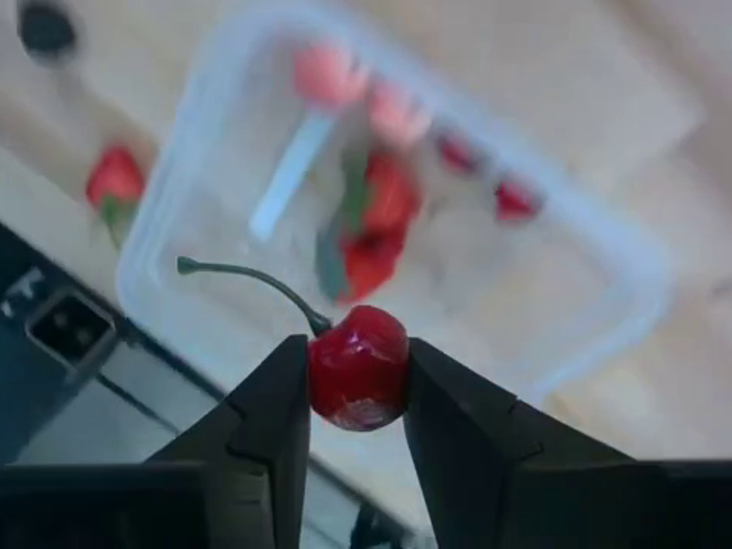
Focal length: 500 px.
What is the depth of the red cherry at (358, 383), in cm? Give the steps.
True size ≈ 2.6 cm
Edges: (358, 305), (358, 430)
Size in the image = 430 − 305 = 125 px
Depth = focal length × true size ÷ size in the image = 500 × 2.6 ÷ 125 = 10.4 cm
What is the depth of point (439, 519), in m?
0.083
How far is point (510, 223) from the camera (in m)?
0.232
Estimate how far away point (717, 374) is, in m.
0.274
